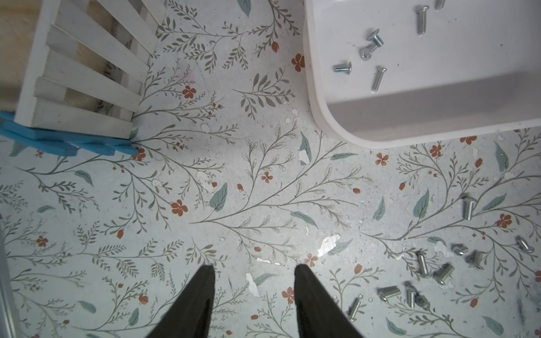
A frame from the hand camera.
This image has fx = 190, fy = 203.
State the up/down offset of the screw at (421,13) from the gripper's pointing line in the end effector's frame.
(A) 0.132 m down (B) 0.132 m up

B

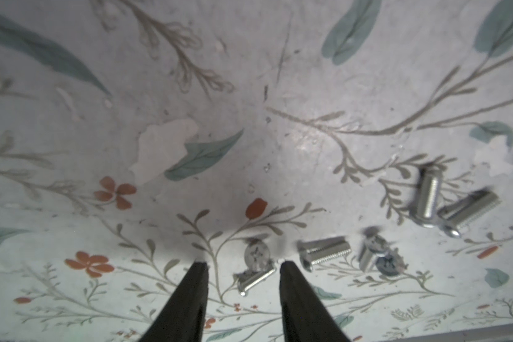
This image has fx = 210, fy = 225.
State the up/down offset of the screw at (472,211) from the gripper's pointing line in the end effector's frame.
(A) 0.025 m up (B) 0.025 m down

A

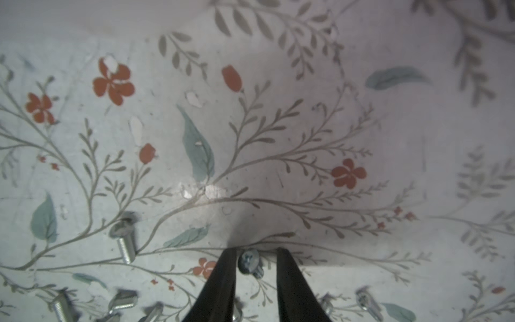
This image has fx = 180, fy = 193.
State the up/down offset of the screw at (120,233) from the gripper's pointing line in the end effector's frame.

0.018 m up.

